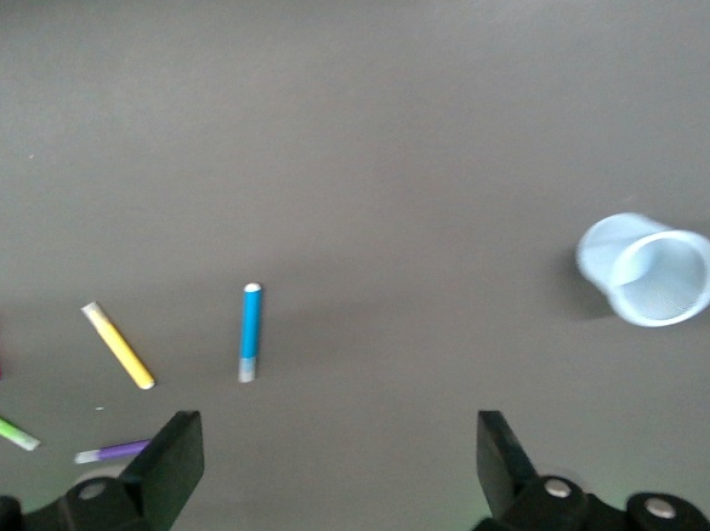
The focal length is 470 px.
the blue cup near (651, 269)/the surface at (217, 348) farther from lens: surface at (217, 348)
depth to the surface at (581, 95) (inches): 18.0
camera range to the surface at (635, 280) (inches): 19.7
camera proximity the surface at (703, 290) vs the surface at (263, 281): surface at (703, 290)
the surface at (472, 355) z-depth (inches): 22.2
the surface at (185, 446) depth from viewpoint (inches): 5.5
